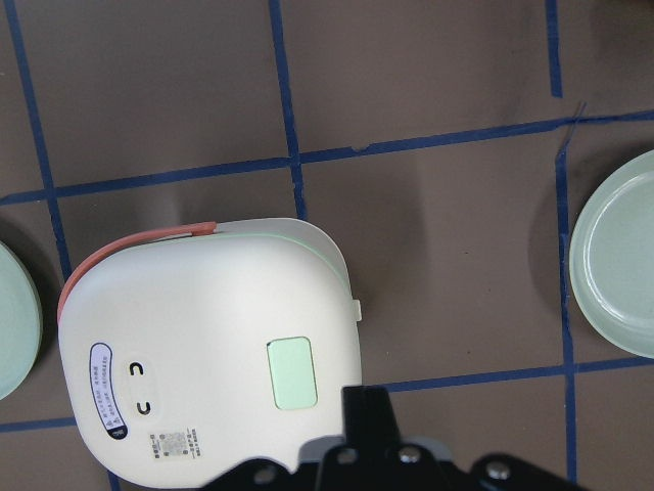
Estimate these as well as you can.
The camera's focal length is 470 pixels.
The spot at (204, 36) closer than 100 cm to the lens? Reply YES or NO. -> YES.
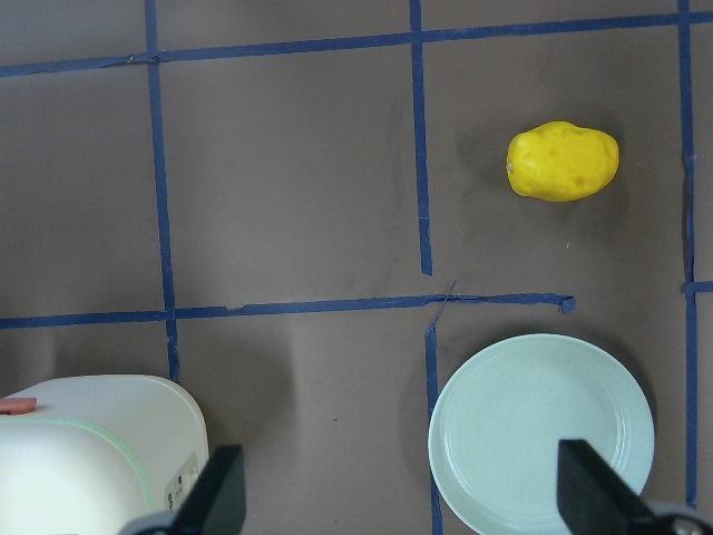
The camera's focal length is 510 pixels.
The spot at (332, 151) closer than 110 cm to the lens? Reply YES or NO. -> YES.
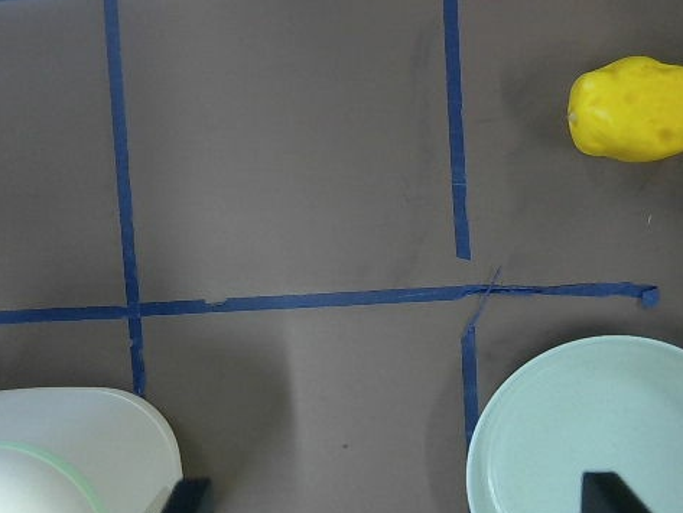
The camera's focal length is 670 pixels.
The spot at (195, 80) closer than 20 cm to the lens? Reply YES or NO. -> NO.
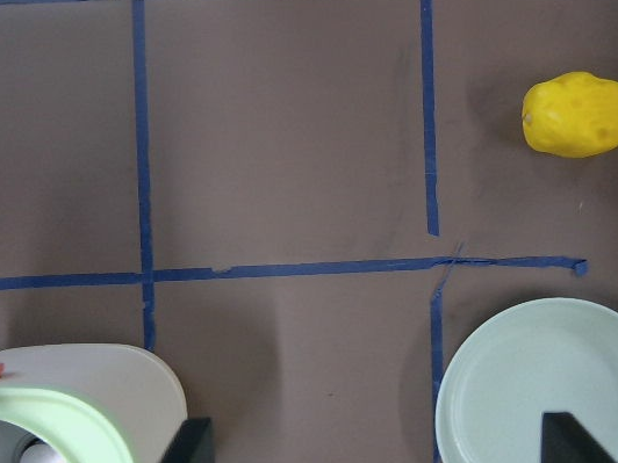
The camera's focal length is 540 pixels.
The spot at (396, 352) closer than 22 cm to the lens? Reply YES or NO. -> NO.
